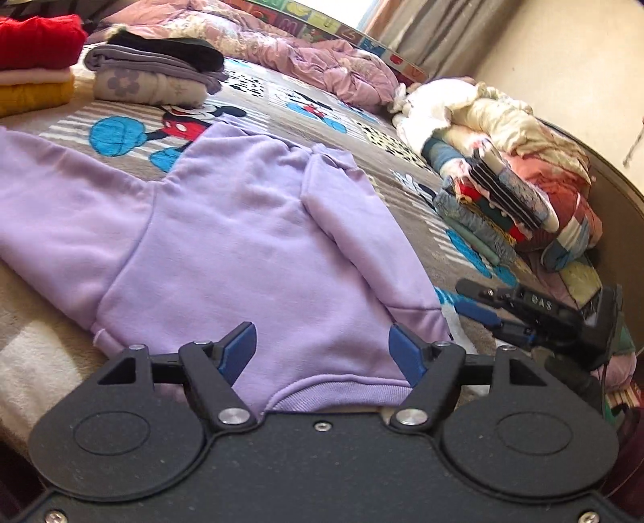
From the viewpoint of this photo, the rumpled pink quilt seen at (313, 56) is 1.321 metres away.
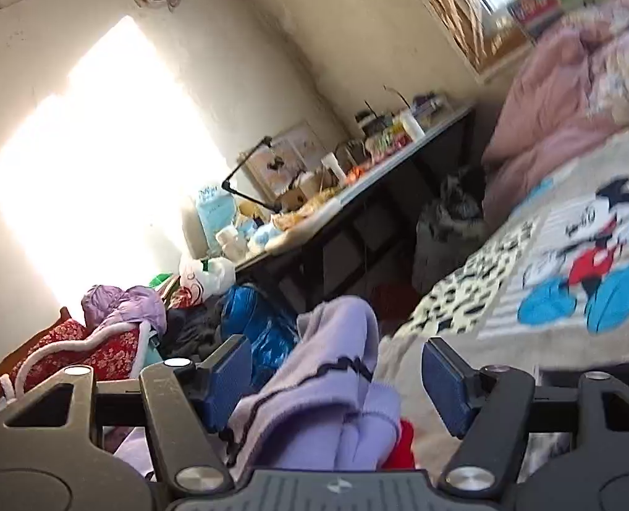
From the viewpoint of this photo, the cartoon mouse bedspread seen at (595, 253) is 0.537 metres away.
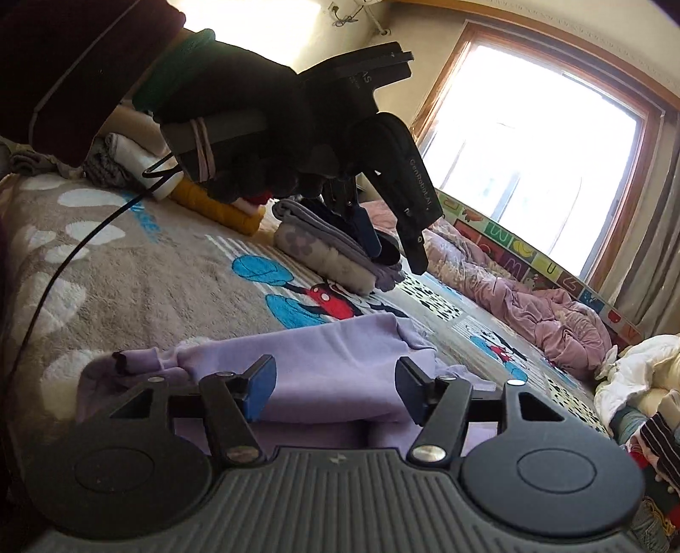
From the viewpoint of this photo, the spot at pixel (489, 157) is 1.742 metres away.
